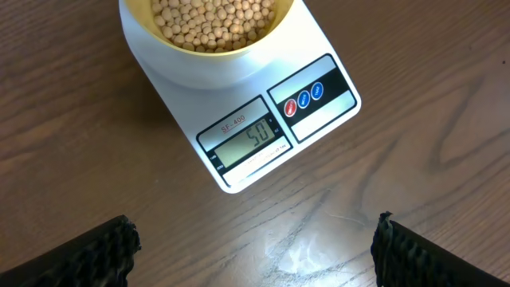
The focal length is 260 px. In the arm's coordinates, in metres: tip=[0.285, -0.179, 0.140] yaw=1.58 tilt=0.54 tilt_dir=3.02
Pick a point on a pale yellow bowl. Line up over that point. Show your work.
Pale yellow bowl: at (146, 15)
Going straight down, the gripper lands at: (243, 192)
Error right in the image ≈ -0.070 m
Error up in the image ≈ 0.125 m
Image right, in the arm's axes = (cos(yaw), sin(yaw)) = (cos(1.58), sin(1.58)) = (-0.009, 1.000)
Image up, in the arm's axes = (-sin(yaw), cos(yaw)) = (-1.000, -0.009)
Move = error right × image right + error up × image up = -0.070 × (-0.009, 1.000) + 0.125 × (-1.000, -0.009) = (-0.124, -0.071) m
Target = tip + move = (0.285, -0.179) + (-0.124, -0.071) = (0.161, -0.250) m
Distance to move = √((-0.124)² + (-0.071)²) = 0.143 m
Lined up to begin with (within 0.02 m)? 0.143 ≥ 0.02, so no
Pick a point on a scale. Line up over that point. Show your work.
Scale: at (250, 122)
Going straight down, the gripper lands at: (243, 192)
Error right in the image ≈ 0.005 m
Error up in the image ≈ 0.062 m
Image right, in the arm's axes = (cos(yaw), sin(yaw)) = (cos(1.58), sin(1.58)) = (-0.009, 1.000)
Image up, in the arm's axes = (-sin(yaw), cos(yaw)) = (-1.000, -0.009)
Move = error right × image right + error up × image up = 0.005 × (-0.009, 1.000) + 0.062 × (-1.000, -0.009) = (-0.062, 0.004) m
Target = tip + move = (0.285, -0.179) + (-0.062, 0.004) = (0.223, -0.175) m
Distance to move = √((-0.062)² + 0.004²) = 0.062 m
Lined up to begin with (within 0.02 m)? 0.062 ≥ 0.02, so no
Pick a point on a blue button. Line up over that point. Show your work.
Blue button: at (317, 88)
Going straight down, the gripper lands at: (243, 192)
Error right in the image ≈ 0.064 m
Error up in the image ≈ 0.093 m
Image right, in the arm's axes = (cos(yaw), sin(yaw)) = (cos(1.58), sin(1.58)) = (-0.009, 1.000)
Image up, in the arm's axes = (-sin(yaw), cos(yaw)) = (-1.000, -0.009)
Move = error right × image right + error up × image up = 0.064 × (-0.009, 1.000) + 0.093 × (-1.000, -0.009) = (-0.094, 0.063) m
Target = tip + move = (0.285, -0.179) + (-0.094, 0.063) = (0.191, -0.116) m
Distance to move = √((-0.094)² + 0.063²) = 0.113 m
Lined up to begin with (within 0.02 m)? 0.113 ≥ 0.02, so no
